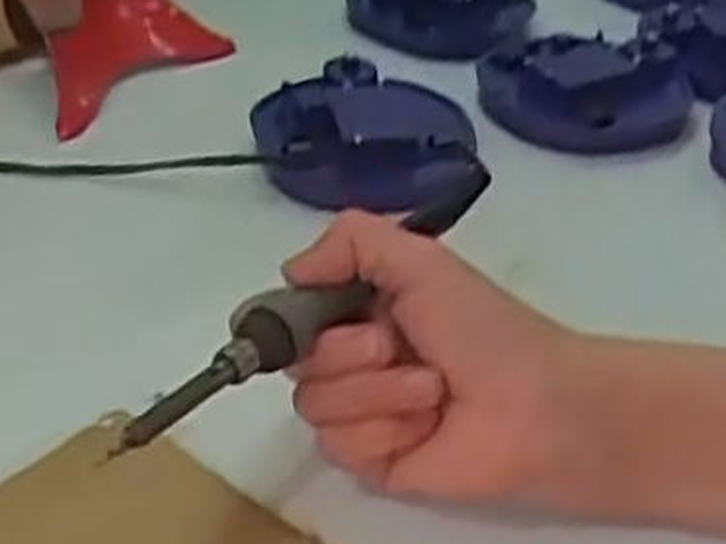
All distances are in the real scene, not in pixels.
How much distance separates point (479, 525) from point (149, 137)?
40.2 cm

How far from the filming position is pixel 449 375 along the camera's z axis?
1.289ft

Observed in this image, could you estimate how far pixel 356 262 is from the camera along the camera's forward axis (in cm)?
40.9

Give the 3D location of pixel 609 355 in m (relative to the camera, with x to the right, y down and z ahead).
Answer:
(0.080, 0.027, 0.396)

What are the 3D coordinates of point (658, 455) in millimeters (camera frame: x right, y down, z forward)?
(97, 60, 400)

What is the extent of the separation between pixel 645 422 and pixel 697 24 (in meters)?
0.399

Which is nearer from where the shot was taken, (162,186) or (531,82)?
(162,186)

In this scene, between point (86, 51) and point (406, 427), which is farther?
point (86, 51)

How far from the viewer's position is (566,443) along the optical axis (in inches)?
15.58

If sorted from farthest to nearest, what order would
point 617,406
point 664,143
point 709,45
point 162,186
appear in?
point 709,45 > point 664,143 > point 162,186 > point 617,406

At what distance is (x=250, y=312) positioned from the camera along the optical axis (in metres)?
0.392

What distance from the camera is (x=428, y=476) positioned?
40.2cm

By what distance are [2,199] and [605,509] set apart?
0.325m

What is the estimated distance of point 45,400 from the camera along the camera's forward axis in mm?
543

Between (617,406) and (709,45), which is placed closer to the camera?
(617,406)

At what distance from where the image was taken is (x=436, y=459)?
401 mm

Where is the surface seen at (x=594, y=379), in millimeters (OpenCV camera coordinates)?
(74, 34, 393)

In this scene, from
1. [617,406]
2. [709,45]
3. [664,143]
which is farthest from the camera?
[709,45]

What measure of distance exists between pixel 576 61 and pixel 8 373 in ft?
1.120

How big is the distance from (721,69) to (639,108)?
7.1 cm

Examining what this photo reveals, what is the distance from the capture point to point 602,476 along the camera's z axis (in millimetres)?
400

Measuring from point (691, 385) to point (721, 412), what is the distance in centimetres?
1.4

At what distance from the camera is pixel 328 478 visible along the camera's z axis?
0.410 metres
